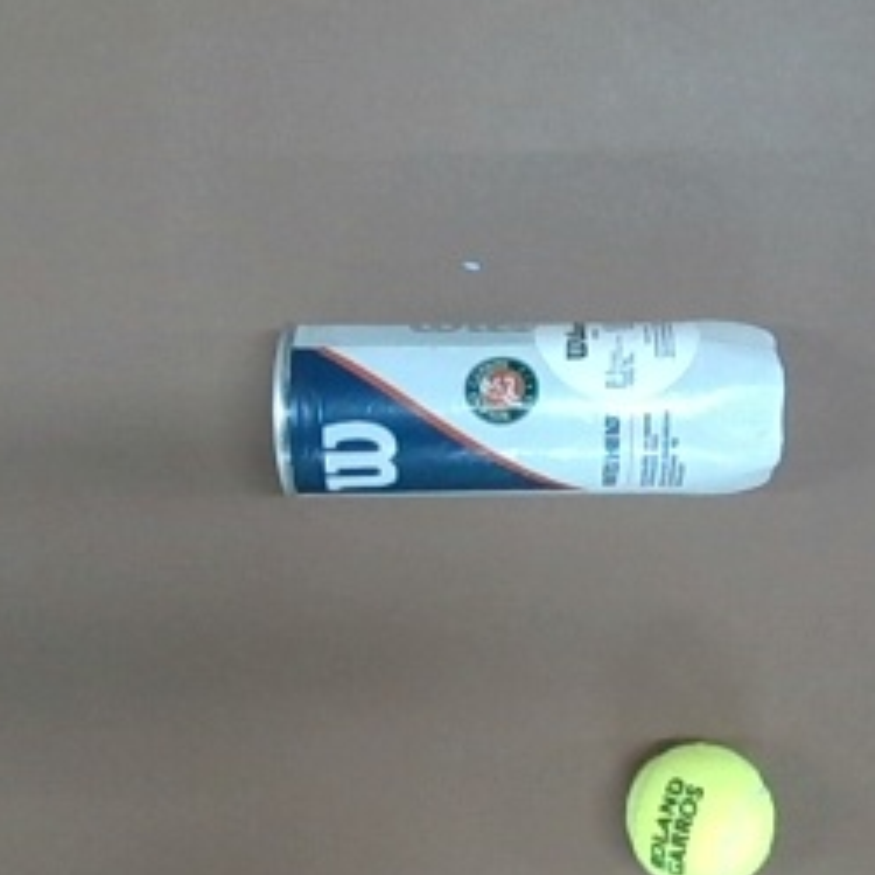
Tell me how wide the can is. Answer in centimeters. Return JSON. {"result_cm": 7.0}
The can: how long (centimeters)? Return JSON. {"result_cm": 20.8}
